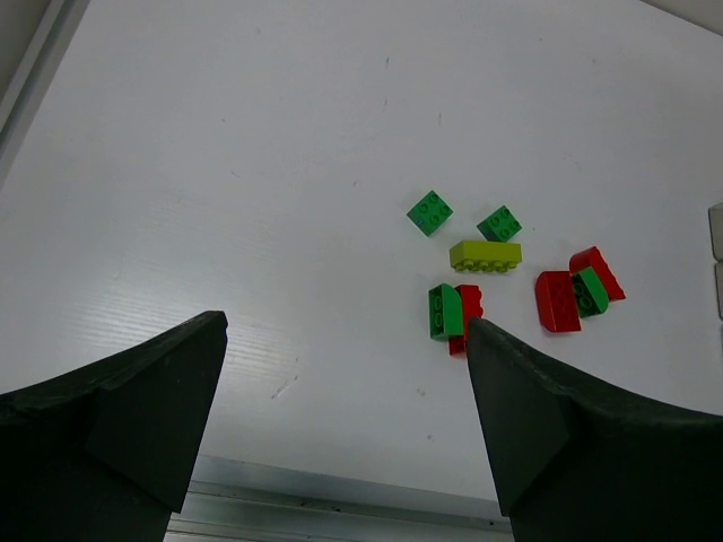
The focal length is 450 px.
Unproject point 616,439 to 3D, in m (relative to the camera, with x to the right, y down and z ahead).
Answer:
(0.036, 0.023, 0.061)

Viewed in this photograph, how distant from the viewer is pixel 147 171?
39.3cm

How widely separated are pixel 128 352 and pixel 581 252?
1.569 ft

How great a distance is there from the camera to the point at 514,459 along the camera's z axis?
0.332 ft

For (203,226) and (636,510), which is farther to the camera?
(203,226)

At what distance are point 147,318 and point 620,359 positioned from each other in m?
0.47

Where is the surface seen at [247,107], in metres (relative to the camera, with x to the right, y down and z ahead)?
(-0.111, -0.164, 0.434)

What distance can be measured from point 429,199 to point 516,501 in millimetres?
362

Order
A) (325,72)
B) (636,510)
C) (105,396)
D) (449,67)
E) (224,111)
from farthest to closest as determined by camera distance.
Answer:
(449,67) → (325,72) → (224,111) → (105,396) → (636,510)

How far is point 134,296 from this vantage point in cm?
36.5

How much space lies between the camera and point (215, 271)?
387 mm

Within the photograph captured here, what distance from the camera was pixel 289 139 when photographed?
43.7cm

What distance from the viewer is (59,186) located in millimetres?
371

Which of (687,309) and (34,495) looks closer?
(34,495)

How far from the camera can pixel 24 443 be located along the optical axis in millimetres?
62

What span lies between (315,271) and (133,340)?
0.531ft

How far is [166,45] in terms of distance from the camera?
428 millimetres

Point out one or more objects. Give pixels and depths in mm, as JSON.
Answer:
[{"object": "yellow-green bar", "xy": [486, 255], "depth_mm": 427}]
